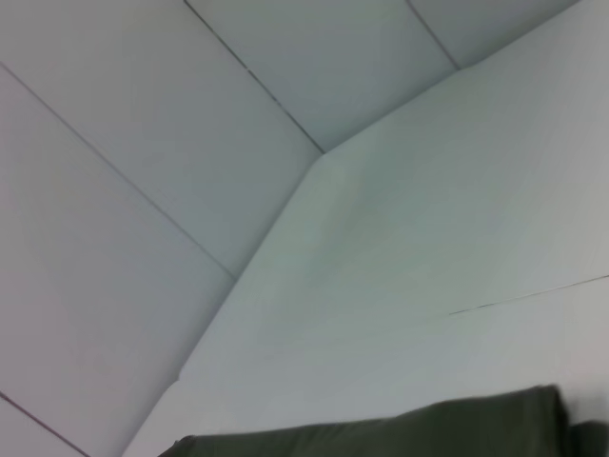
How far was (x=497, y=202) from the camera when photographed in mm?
599

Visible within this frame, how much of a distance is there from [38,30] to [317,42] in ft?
1.57

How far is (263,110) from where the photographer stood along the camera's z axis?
1.22 metres

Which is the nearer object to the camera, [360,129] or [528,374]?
[528,374]

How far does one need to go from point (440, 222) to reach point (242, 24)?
67.9cm

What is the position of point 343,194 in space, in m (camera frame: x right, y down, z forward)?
(0.056, -0.062, 0.977)

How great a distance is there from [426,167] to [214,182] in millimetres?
457

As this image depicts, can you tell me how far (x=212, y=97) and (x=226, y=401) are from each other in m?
0.64

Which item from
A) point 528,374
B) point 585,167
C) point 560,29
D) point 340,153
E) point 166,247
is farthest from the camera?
point 340,153

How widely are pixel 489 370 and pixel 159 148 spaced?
77.6cm

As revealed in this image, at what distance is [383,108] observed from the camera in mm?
1138

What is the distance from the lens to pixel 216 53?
116.9cm

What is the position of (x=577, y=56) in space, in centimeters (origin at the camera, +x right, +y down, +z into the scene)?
(32.8, -21.5, 71.6)

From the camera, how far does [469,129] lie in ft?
2.59

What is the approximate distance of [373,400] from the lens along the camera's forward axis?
50.4 centimetres

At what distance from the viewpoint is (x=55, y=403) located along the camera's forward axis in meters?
0.84

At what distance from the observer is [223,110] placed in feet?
3.78

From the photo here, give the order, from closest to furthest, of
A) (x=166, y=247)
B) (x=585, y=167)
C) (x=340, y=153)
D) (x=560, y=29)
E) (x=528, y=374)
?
(x=528, y=374) < (x=585, y=167) < (x=560, y=29) < (x=166, y=247) < (x=340, y=153)

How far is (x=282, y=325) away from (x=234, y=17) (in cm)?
65.8

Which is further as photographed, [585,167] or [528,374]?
[585,167]

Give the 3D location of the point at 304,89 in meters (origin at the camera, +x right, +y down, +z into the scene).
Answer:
(-0.012, -0.292, 1.186)

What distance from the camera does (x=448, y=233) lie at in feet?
2.04

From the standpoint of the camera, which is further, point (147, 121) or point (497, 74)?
point (147, 121)
